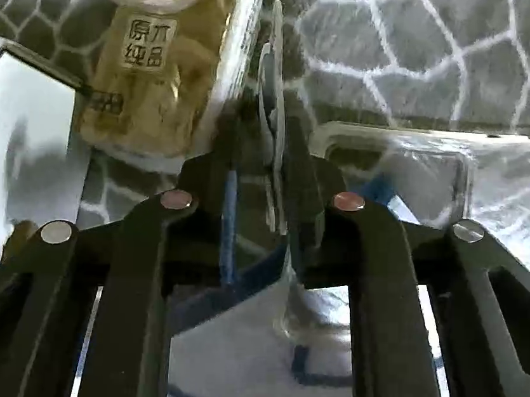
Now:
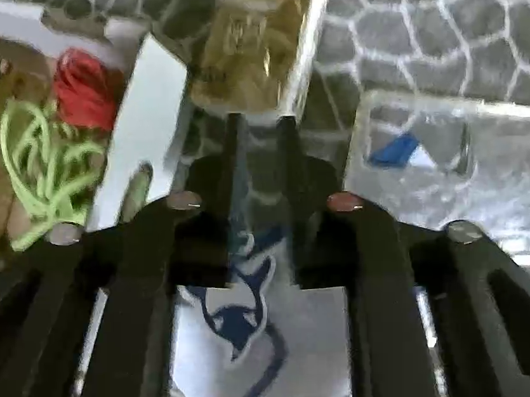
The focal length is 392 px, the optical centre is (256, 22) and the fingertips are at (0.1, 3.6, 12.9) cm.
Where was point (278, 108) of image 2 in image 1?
[190, 148]
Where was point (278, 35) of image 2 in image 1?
[192, 44]
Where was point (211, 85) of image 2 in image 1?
[104, 116]
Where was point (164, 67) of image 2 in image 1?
[37, 92]
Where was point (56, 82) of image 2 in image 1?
out of view
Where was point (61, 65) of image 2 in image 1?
out of view
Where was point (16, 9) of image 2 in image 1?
out of view
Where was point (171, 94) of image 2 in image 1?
[52, 128]
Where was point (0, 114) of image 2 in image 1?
out of view
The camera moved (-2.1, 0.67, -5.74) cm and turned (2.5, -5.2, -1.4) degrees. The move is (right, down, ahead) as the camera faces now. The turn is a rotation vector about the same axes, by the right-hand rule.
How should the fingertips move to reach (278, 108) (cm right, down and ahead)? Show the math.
In image 1: (190, 148)
Lens distortion: small
Without the rotation = (190, 148) rotated by (-2.5, 5.2, 1.4) degrees = (222, 164)
Disparity in x = 222 − 278 = -56 px
Pixels from centre = 222 − 256 = -34 px
Depth = (focal length × move right − pixels from centre × move ahead) / disparity = (392 × (-2.1) − (-34) × (-5.74)) / (-56) = (-823.2 − 195.16) / (-56) = -1018.36 / (-56) = 18.2 cm
Right of the camera = (x − centre x) × depth / focal length = (278 − 256) × 18.2 / 392 = 1.0 cm
Down from the camera = (y − centre y) × depth / focal length = (108 − 22) × 18.2 / 392 = 4.0 cm
Offset = (right, down, depth) − fingertips = (1.0, 4.0, 18.2) − (0.1, 3.6, 12.9) = (0.9, 0.4, 5.3) cm
Would closing now pinch that exact spot? no
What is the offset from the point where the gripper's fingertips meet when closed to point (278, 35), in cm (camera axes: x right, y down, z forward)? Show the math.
In image 1: (192, 44)
Lens distortion: small
Without the rotation = (192, 44) rotated by (-2.5, 5.2, 1.4) degrees = (227, 60)
Disparity in x = 227 − 278 = -51 px
Pixels from centre = 227 − 256 = -29 px
Depth = (focal length × move right − pixels from centre × move ahead) / disparity = (392 × (-2.1) − (-29) × (-5.74)) / (-51) = (-823.2 − 166.46) / (-51) = -989.66 / (-51) = 19.4 cm
Right of the camera = (x − centre x) × depth / focal length = (278 − 256) × 19.4 / 392 = 1.1 cm
Down from the camera = (y − centre y) × depth / focal length = (35 − 22) × 19.4 / 392 = 0.6 cm
Offset = (right, down, depth) − fingertips = (1.1, 0.6, 19.4) − (0.1, 3.6, 12.9) = (1.0, -3.0, 6.5) cm
Would closing now pinch that exact spot? no
